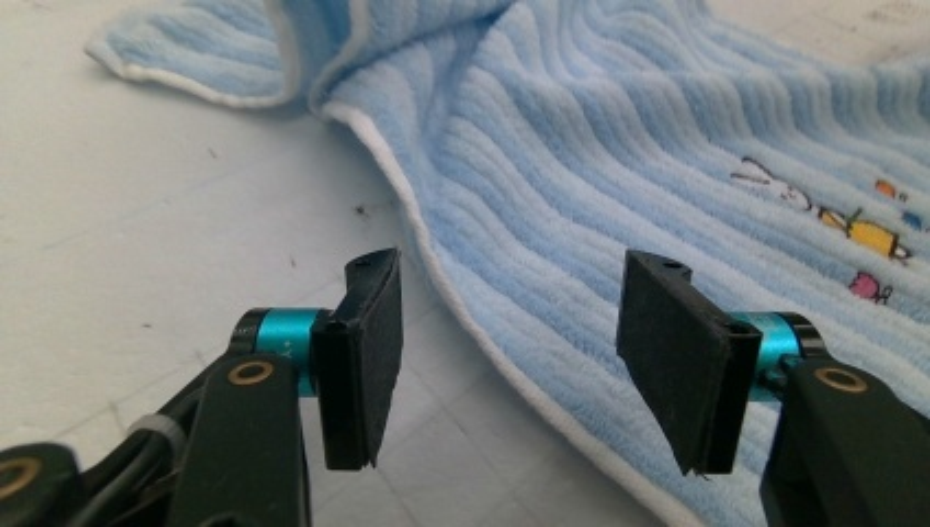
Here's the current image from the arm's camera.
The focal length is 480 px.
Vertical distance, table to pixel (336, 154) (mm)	0
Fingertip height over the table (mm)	20
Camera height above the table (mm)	113
